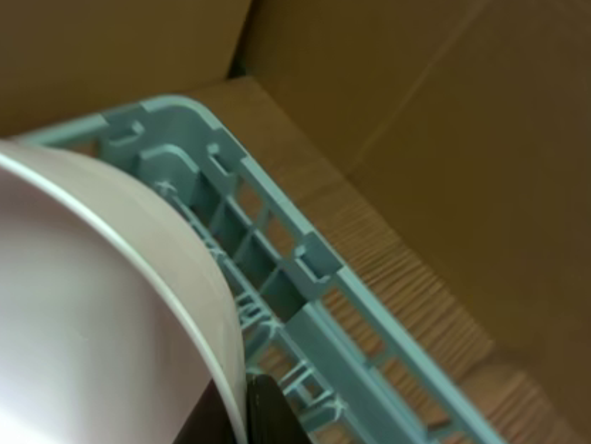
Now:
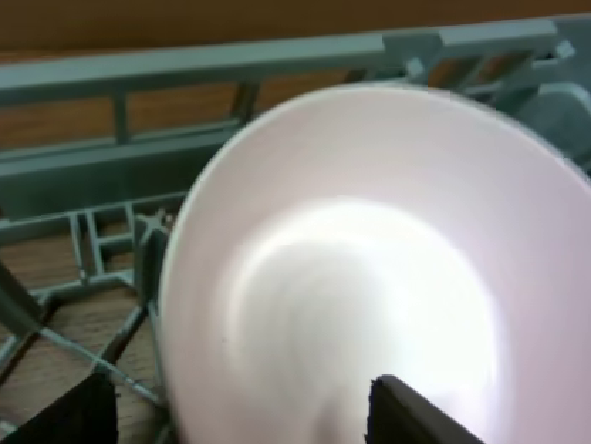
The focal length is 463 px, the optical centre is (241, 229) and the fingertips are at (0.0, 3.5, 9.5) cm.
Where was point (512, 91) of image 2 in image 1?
[122, 161]
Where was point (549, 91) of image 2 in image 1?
[153, 154]
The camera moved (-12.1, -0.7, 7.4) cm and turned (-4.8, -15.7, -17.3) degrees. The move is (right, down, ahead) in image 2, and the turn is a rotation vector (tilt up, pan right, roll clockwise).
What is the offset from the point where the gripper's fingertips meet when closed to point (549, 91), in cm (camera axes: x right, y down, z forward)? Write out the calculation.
Match in image 1: (153, 154)
Lens distortion: small
Corrected for the turn = (153, 154) rotated by (4.8, 15.7, 17.3) degrees = (311, 111)
Shift in x = 311 − 549 = -238 px
Pixels from centre = 311 − 241 = 70 px
Depth = (focal length × move right − pixels from centre × move ahead) / shift = (463 × (-12.1) − 70 × 7.4) / (-238) = (-5602.3 − 518) / (-238) = -6120.3 / (-238) = 25.7 cm
Right of the camera ≈ 17.3 cm
Down from the camera ≈ -7.8 cm
Offset = (right, down, depth) − fingertips = (17.3, -7.8, 25.7) − (0.0, 3.5, 9.5) = (17.3, -11.3, 16.2) cm
Between the fingers? no
